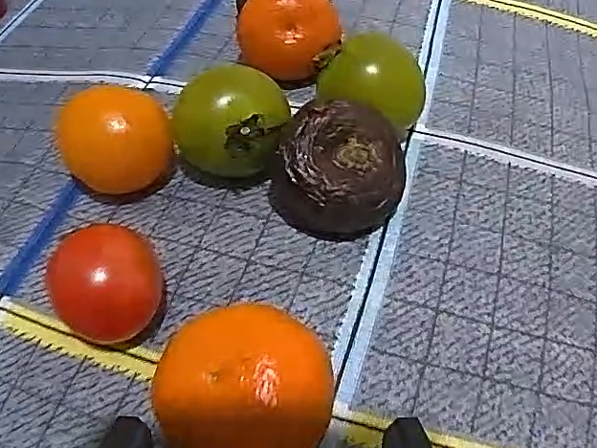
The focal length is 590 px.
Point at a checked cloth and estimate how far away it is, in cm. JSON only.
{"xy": [556, 224], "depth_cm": 17.1}
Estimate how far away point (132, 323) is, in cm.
14.6
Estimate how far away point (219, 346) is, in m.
0.119
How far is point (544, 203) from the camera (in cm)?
17.6
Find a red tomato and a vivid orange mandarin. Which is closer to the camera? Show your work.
Red tomato: at (104, 281), depth: about 14.1 cm
Vivid orange mandarin: at (241, 391), depth: about 11.4 cm
Compare the depths: 11.4 < 14.1
Closer to the camera: vivid orange mandarin
